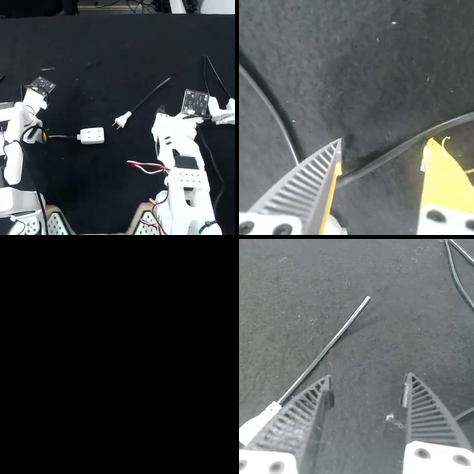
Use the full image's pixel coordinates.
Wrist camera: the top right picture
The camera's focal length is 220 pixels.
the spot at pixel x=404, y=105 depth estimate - 11.5cm
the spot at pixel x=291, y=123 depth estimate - 12.6cm
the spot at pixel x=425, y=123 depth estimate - 11.7cm
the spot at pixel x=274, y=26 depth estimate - 11.1cm
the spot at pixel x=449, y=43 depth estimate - 10.3cm
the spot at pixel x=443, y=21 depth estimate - 10.0cm
